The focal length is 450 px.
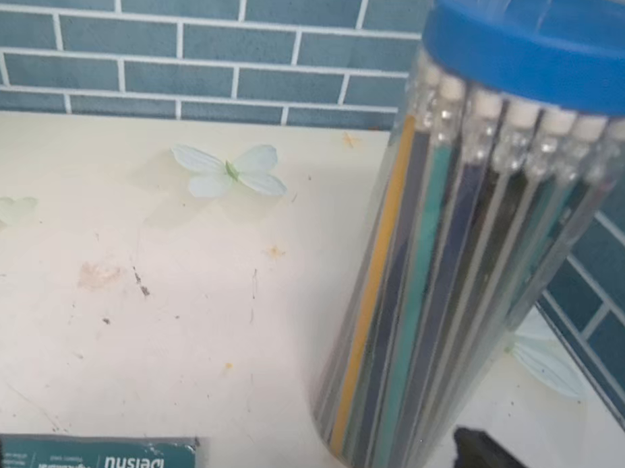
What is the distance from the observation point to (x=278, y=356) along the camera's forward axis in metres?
0.284

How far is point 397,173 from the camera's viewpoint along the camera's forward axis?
16.3cm

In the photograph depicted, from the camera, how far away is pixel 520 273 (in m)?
0.158

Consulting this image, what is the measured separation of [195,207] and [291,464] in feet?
0.653

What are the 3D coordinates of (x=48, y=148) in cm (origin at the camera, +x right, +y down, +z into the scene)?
(-24.7, -7.4, 38.1)

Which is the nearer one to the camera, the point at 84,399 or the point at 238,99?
the point at 84,399

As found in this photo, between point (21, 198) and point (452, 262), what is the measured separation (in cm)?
32.3

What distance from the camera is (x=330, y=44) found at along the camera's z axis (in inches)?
19.10

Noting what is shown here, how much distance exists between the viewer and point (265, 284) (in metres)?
0.324

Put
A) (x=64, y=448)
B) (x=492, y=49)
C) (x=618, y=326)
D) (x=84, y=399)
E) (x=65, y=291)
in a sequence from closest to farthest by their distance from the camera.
(x=492, y=49)
(x=64, y=448)
(x=84, y=399)
(x=65, y=291)
(x=618, y=326)

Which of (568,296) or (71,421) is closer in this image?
(71,421)

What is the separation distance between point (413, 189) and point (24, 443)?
0.685 feet

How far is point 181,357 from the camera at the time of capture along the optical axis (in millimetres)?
266

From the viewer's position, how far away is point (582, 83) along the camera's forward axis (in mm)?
124

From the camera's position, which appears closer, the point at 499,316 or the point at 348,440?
the point at 499,316

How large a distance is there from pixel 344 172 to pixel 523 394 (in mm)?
223

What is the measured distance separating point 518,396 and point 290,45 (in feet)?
1.157

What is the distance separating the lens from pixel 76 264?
29.3 centimetres

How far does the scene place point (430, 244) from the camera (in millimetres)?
163

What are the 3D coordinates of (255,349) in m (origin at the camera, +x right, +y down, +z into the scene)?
(-0.037, 0.066, 0.284)

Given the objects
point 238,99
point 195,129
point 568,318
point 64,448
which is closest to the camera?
point 64,448

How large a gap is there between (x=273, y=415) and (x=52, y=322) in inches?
5.59

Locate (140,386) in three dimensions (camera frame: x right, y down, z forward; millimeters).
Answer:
(-97, 79, 247)
